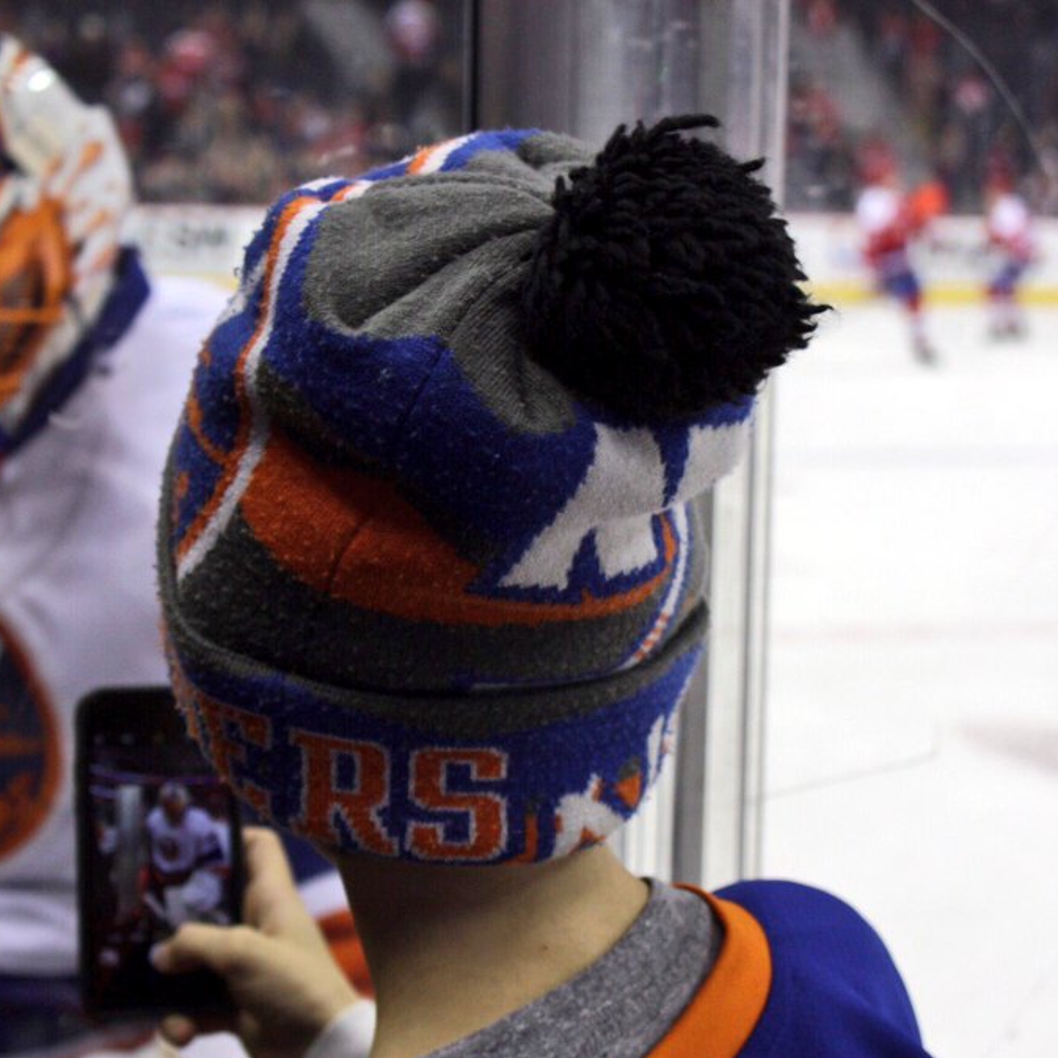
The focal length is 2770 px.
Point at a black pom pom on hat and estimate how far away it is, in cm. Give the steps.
Location: (663, 275)
Opposite edges: (652, 423), (671, 116)
Span in the image = √((671 − 652)² + (423 − 116)²) = 308 px
True span ≈ 9.4 cm
Distance from the camera = focal length × true span ÷ span in the image = 2770 × 9.4 ÷ 308 = 84.5 cm
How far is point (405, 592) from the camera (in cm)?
86.7
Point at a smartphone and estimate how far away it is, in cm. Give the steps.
Location: (146, 854)
Opposite edges: (143, 688), (154, 1016)
Span in the image = √((154 − 143)² + (1016 − 688)²) = 328 px
True span ≈ 14.8 cm
Distance from the camera = focal length × true span ÷ span in the image = 2770 × 14.8 ÷ 328 = 125.0 cm
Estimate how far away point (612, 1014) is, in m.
0.915
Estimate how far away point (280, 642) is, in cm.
88.2
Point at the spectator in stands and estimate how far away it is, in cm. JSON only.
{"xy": [525, 722], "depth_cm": 89.1}
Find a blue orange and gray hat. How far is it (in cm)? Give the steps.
Location: (468, 484)
Opposite edges: (316, 840), (622, 129)
Span in the image = √((622 − 316)² + (840 − 129)²) = 774 px
True span ≈ 24.4 cm
Distance from the camera = focal length × true span ÷ span in the image = 2770 × 24.4 ÷ 774 = 87.3 cm
